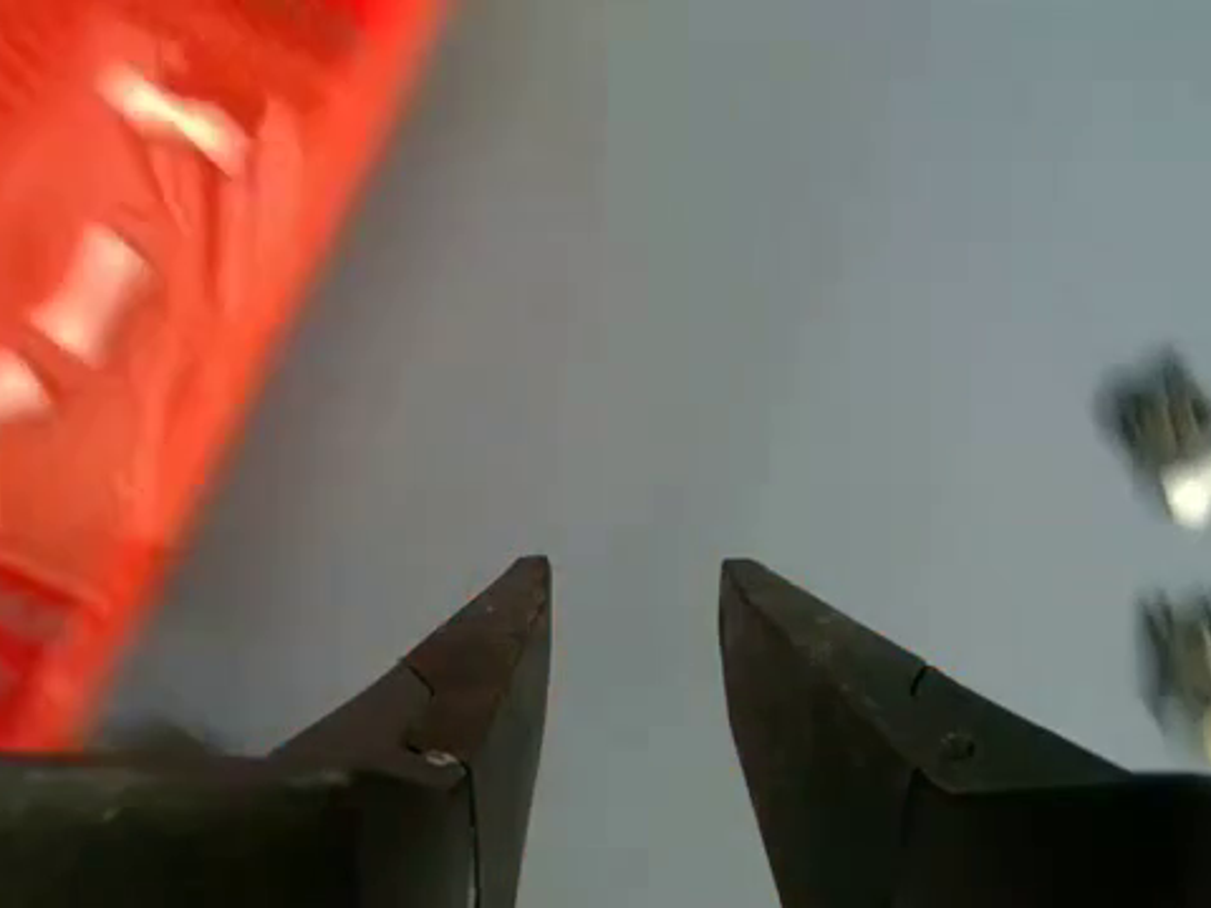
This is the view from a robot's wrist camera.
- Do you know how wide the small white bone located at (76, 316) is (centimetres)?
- approximately 1.4 centimetres
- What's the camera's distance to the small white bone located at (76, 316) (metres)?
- approximately 0.168 metres
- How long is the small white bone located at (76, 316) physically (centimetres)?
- approximately 2.6 centimetres
